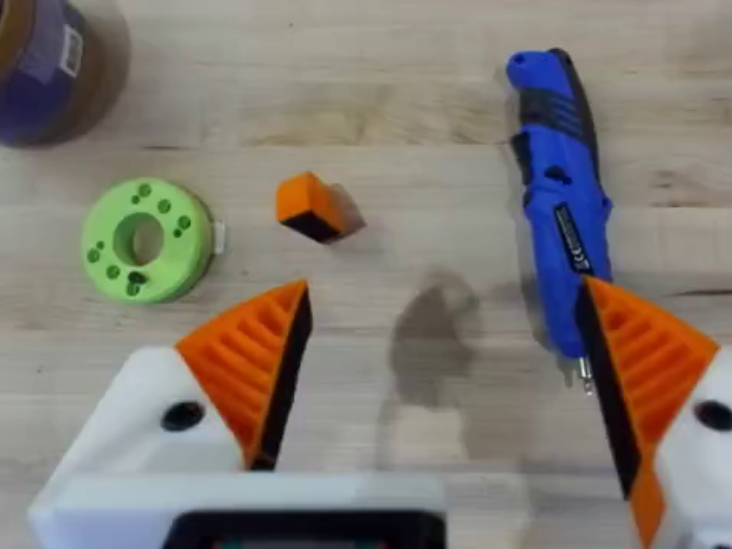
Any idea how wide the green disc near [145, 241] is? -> 9.3 centimeters
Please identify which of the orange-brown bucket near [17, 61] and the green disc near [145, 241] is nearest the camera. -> The orange-brown bucket
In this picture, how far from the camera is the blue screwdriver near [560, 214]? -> 34.7 centimeters
